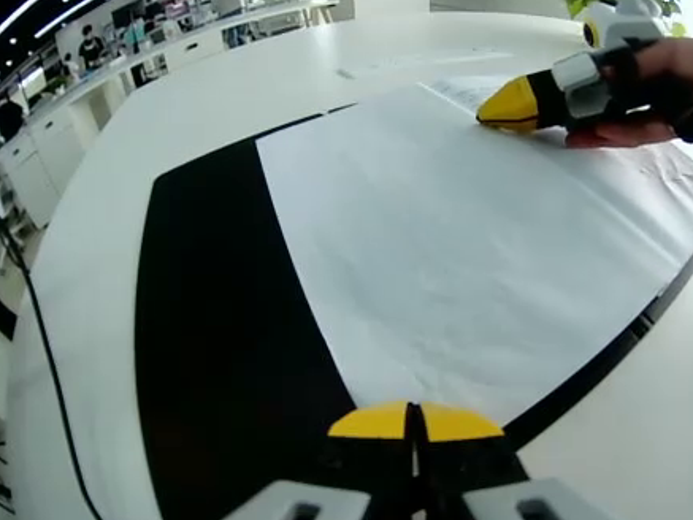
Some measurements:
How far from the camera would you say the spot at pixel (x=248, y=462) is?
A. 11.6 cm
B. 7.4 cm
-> A. 11.6 cm
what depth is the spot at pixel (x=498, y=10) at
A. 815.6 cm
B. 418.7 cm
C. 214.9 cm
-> C. 214.9 cm
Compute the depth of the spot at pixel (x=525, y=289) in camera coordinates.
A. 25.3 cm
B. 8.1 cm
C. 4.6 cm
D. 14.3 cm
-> D. 14.3 cm
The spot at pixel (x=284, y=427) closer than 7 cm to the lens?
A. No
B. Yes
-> A. No
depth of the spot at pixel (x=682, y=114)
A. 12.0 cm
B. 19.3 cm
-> A. 12.0 cm
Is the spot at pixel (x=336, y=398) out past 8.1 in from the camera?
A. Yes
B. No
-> B. No
